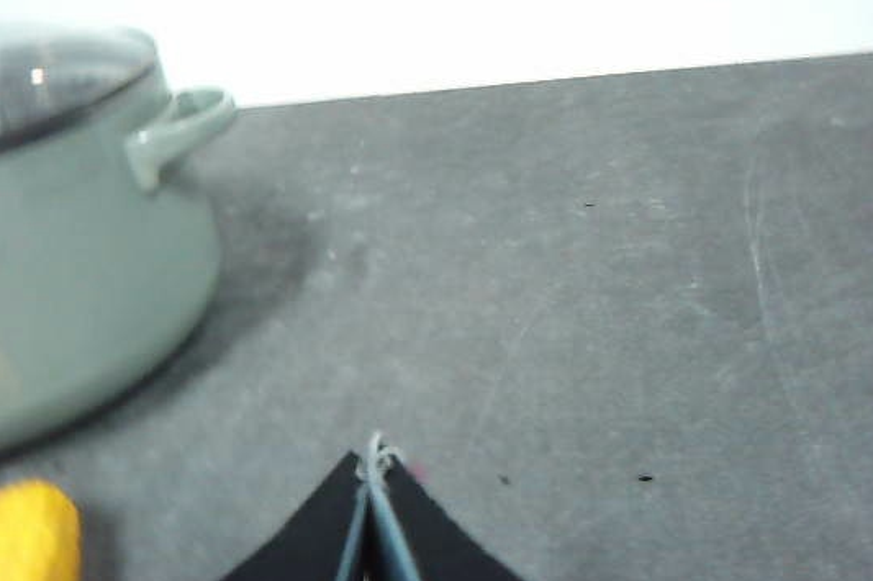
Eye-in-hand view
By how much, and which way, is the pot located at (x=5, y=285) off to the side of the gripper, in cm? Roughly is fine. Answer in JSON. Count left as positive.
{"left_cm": 14}
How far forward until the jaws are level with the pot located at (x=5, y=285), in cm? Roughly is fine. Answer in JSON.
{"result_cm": 16}
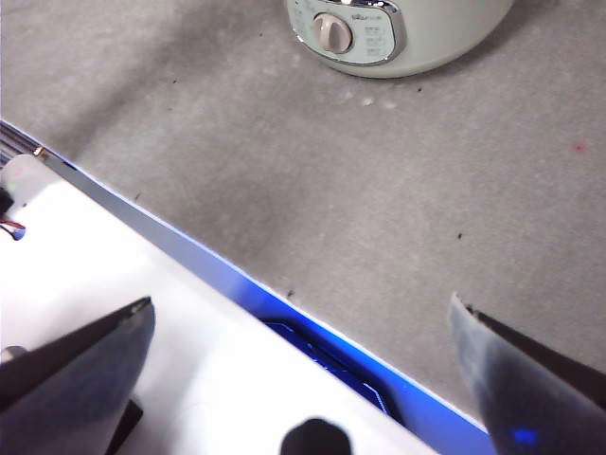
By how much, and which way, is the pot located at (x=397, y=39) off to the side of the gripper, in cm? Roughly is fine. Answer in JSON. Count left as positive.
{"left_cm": -8}
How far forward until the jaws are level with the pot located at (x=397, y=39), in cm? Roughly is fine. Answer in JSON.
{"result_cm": 29}
